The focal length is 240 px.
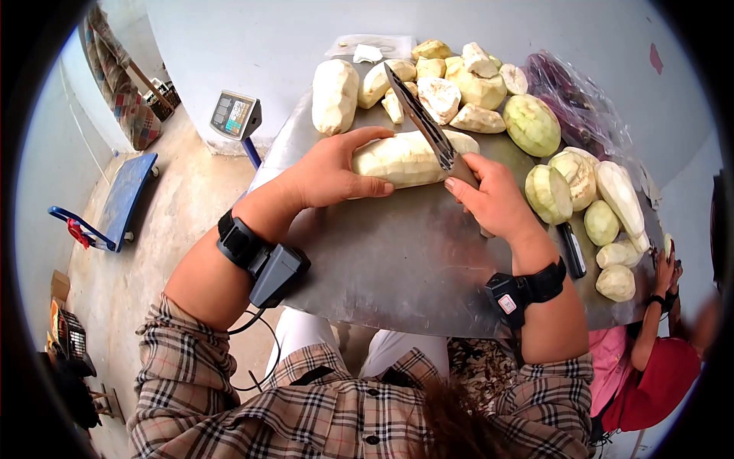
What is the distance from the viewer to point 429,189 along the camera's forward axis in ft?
1.07

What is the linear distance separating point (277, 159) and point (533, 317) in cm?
40.5

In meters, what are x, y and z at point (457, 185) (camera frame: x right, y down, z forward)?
(0.097, -0.049, 0.250)

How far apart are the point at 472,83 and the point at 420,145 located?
23.3 cm

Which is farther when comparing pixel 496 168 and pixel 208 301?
pixel 496 168

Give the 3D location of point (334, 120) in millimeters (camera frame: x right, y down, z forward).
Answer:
(-54, -156, 309)

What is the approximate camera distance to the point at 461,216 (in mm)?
308

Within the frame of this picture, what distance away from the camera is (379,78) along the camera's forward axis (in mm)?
363

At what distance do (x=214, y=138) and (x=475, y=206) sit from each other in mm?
1601

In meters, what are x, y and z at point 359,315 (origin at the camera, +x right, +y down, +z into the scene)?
(-0.014, 0.094, 0.243)

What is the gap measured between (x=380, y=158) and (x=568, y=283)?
263 mm

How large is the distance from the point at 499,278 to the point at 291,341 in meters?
0.47

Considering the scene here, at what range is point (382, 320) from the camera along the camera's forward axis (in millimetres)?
244

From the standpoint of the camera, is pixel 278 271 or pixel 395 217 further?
pixel 395 217

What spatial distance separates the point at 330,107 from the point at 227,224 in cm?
21.9

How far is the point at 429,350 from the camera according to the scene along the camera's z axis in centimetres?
47.0

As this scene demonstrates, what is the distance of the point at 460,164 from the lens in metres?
0.24

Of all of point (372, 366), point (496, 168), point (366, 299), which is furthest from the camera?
point (372, 366)

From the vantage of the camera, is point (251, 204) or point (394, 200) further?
point (394, 200)

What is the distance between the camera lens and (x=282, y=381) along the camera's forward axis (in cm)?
39.7

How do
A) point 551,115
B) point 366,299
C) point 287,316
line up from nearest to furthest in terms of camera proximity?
point 366,299, point 551,115, point 287,316

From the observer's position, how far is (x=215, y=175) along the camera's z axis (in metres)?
1.30

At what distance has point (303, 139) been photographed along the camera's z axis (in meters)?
0.34
